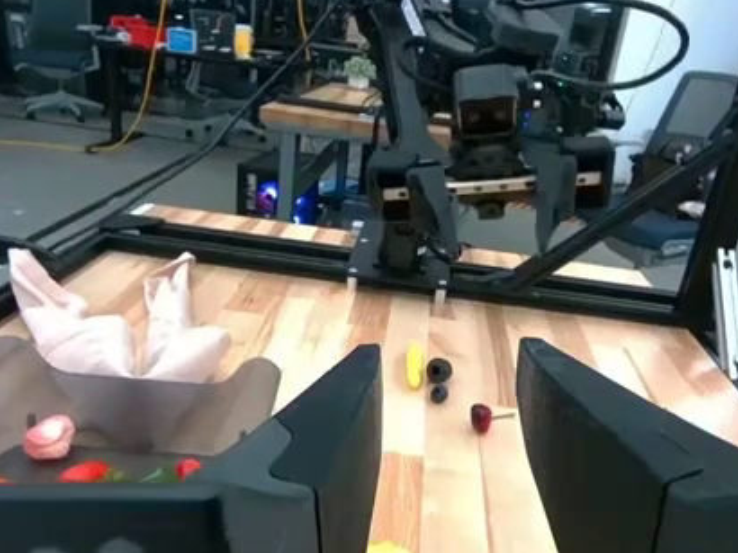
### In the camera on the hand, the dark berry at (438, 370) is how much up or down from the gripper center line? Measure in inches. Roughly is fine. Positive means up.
-9

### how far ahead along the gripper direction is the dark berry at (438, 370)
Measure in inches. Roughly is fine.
15

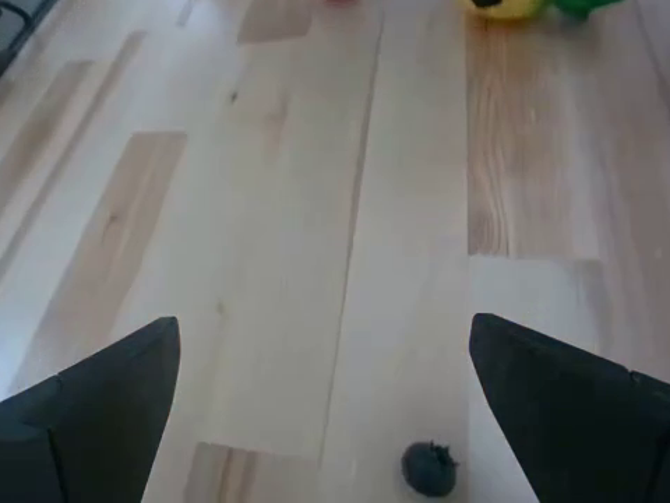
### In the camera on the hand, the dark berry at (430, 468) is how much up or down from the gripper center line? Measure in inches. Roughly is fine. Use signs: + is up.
-2

